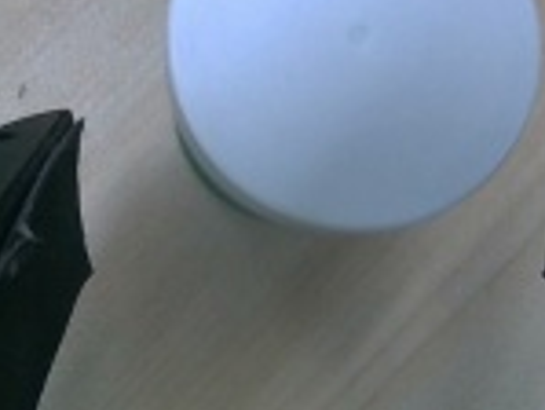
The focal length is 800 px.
Give the pixel coordinates of a white-capped jar. column 352, row 42
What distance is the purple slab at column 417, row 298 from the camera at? not in frame
